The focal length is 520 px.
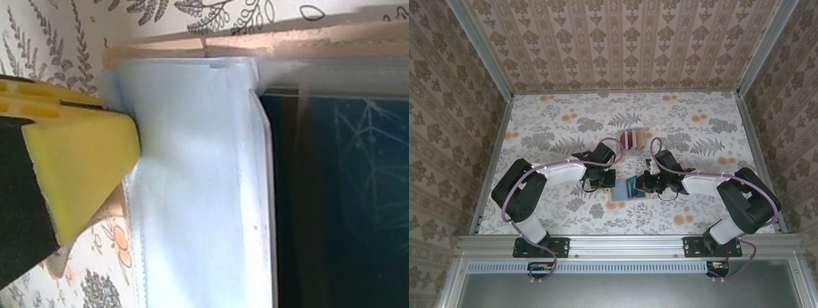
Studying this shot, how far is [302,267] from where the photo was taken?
11.9 centimetres

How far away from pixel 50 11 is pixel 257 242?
13.5 cm

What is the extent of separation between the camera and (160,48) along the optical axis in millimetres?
152

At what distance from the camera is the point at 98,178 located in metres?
0.15

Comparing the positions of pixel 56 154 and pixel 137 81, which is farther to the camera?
pixel 137 81

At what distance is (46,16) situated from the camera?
216mm

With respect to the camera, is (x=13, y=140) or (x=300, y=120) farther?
(x=13, y=140)

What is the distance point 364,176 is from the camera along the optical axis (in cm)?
9.7

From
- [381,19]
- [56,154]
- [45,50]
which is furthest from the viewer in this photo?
[45,50]

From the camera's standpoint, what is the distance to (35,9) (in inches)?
8.79

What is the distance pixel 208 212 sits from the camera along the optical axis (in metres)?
0.15

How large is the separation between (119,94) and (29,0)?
0.286 ft

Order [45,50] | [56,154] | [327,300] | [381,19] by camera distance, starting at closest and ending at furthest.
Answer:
[381,19] < [327,300] < [56,154] < [45,50]

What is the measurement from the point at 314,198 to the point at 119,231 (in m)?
0.12

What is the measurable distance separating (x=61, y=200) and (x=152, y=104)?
38 mm

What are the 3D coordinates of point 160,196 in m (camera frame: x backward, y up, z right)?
(-0.166, -0.013, -0.014)

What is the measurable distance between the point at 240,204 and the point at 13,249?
60mm

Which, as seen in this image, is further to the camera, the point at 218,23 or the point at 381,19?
the point at 218,23

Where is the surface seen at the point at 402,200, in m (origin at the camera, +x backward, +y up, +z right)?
(-0.091, -0.008, 0.036)

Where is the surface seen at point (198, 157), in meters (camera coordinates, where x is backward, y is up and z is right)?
(-0.144, -0.001, -0.001)

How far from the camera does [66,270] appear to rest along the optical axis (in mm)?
278

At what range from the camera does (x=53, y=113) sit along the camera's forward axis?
151 mm

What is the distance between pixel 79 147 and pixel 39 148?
13 millimetres
